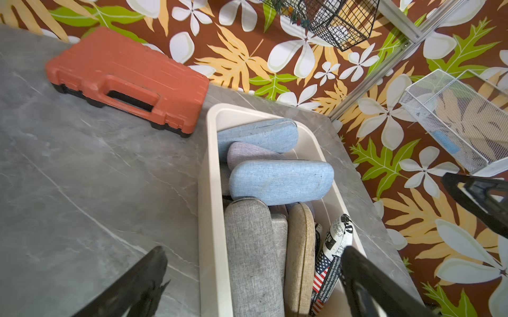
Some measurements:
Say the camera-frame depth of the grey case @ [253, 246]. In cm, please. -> I'd estimate 19.5 centimeters.
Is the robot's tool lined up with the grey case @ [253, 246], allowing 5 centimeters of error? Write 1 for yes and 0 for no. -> 0
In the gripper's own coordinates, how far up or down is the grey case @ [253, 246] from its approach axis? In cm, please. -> Go 8.3 centimeters down.
